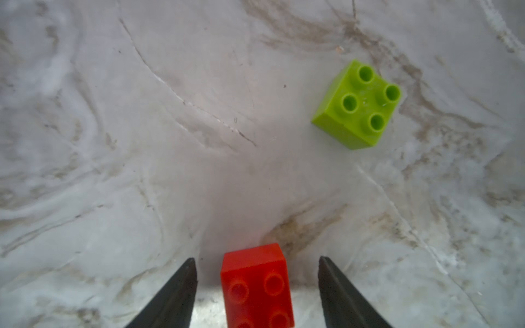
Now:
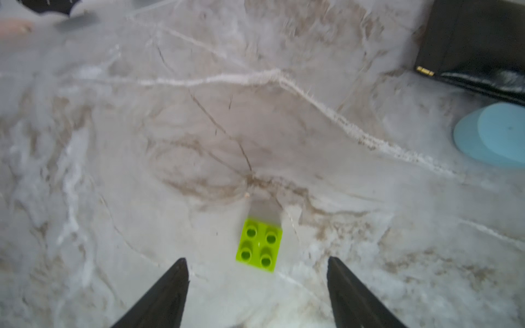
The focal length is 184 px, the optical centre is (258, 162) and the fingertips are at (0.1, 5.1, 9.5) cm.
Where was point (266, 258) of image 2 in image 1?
[378, 117]
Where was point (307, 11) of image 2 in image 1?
out of view
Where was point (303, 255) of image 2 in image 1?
[395, 152]
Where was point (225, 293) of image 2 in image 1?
[278, 171]
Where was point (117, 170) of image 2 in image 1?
out of view
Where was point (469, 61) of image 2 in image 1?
out of view
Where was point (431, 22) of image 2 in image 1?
out of view
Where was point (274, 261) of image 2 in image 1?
[386, 127]
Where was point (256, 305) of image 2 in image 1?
[316, 198]
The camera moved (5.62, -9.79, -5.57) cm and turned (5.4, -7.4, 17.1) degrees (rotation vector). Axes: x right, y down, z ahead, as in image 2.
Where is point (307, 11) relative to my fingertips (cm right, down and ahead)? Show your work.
Match in image 1: out of view, so can't triangulate
Depth by eye ≈ 19.0 cm
Right of the camera ≈ 5.0 cm
Down from the camera ≈ -14.5 cm
From the fingertips = (right, down, depth) - fingertips = (5.0, -14.5, 19.0) - (0.1, 5.1, 9.5) = (4.9, -19.6, 9.5) cm
Is that point where the fingertips would close? no
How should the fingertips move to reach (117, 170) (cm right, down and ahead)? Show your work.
Match in image 1: out of view, so can't triangulate
Depth by eye ≈ 18.2 cm
Right of the camera = (x - centre x) · depth / focal length = (117 - 258) · 18.2 / 184 = -13.9 cm
Down from the camera = (y - centre y) · depth / focal length = (170 - 162) · 18.2 / 184 = 0.8 cm
From the fingertips = (right, down, depth) - fingertips = (-13.9, 0.8, 18.2) - (0.1, 5.1, 9.5) = (-14.0, -4.3, 8.7) cm
Is that point where the fingertips would close? no
